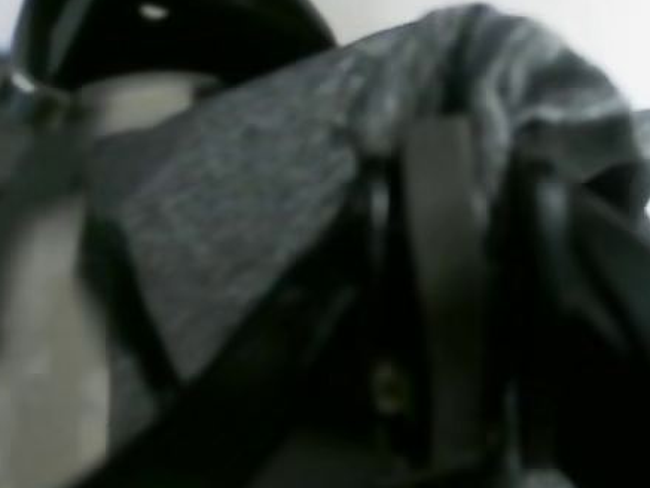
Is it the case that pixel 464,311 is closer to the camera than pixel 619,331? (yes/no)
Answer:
No.
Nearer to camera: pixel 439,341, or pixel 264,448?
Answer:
Pixel 264,448.
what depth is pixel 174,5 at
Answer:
Approx. 25.0 centimetres.
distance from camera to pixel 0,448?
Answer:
Approx. 26.1 centimetres.
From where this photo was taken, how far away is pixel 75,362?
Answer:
Approx. 26.9 centimetres.
